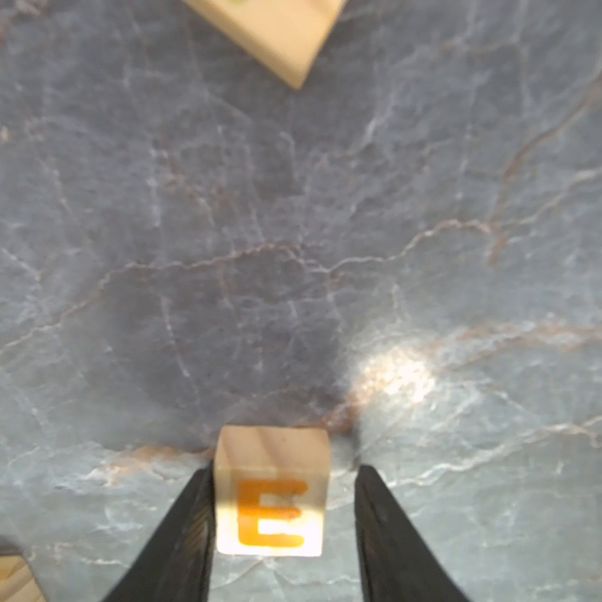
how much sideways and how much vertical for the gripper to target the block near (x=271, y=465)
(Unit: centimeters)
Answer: left: 0.1cm, then up: 1.3cm
